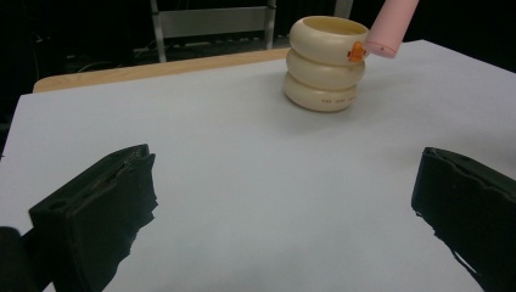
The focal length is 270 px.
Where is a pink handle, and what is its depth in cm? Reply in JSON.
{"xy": [390, 27], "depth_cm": 22.7}
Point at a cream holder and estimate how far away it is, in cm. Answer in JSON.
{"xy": [326, 55], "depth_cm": 30.0}
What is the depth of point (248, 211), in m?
0.224
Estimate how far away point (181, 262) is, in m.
0.186
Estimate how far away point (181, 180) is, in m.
0.244
